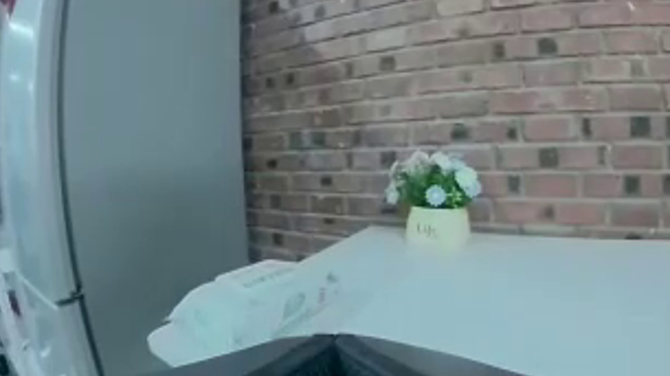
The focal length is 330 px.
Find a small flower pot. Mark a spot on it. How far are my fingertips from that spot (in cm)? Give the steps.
Where the fingertips would meet: at (330, 322), depth ≈ 10.7 cm
Small flower pot: at (429, 227), depth ≈ 60.1 cm
Ahead = object depth - fingertip depth = 60.1 - 10.7 = 49.4 cm
Right of the fingertips ≈ 15.3 cm
Down from the fingertips ≈ 6.1 cm
Total distance = √(ahead² + right² + down²) = √(49.4² + 15.3² + 6.1²) = 52.1 cm
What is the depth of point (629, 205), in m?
0.545
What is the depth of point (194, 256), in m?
0.748
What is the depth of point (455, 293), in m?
0.414
